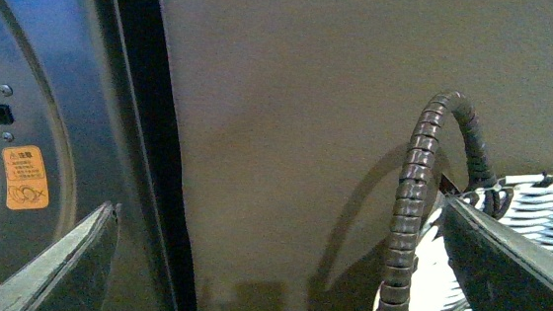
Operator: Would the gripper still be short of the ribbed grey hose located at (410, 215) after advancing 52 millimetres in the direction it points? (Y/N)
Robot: N
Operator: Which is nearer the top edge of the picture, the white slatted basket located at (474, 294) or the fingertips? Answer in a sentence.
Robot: The fingertips are nearer the top of the picture than the white slatted basket located at (474, 294).
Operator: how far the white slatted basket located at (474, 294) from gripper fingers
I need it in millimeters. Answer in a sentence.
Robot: Distance from the claw tips to the white slatted basket located at (474, 294) is estimated at 50 millimetres.
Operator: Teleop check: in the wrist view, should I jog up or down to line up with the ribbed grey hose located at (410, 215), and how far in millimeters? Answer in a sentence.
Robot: In the tool frame, the up-or-down offset from the tool line to the ribbed grey hose located at (410, 215) is 40 millimetres down.
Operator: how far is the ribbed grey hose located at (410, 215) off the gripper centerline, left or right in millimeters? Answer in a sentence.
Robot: The side offset from the fingertips to the ribbed grey hose located at (410, 215) works out to 60 millimetres right.
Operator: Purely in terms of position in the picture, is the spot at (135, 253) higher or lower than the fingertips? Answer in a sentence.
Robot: In the picture, the spot at (135, 253) appears lower than the fingertips.
